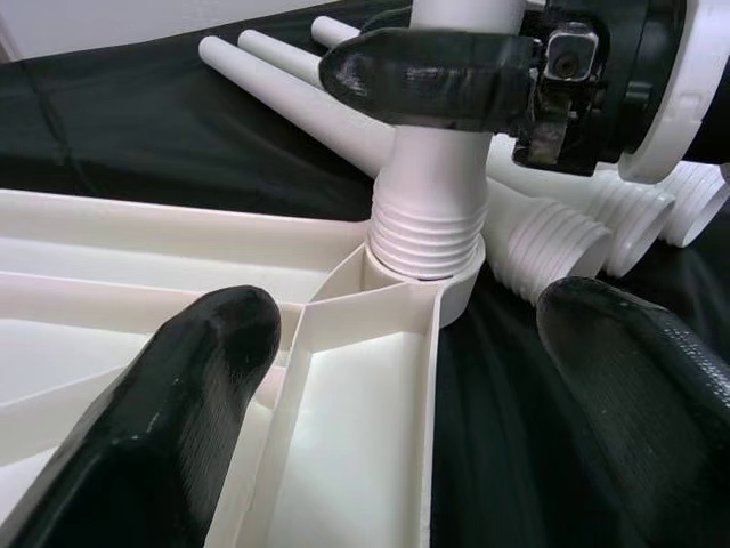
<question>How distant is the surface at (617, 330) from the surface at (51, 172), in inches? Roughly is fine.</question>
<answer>15 inches</answer>
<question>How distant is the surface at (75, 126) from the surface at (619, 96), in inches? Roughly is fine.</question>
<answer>15 inches</answer>
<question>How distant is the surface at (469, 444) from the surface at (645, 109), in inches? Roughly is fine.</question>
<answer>6 inches</answer>
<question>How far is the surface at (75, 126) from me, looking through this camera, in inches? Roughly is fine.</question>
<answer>14 inches</answer>
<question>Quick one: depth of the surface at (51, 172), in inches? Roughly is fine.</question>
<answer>13 inches</answer>
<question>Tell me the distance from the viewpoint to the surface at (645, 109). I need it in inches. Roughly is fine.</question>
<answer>5 inches</answer>
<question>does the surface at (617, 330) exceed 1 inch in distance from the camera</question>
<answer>yes</answer>
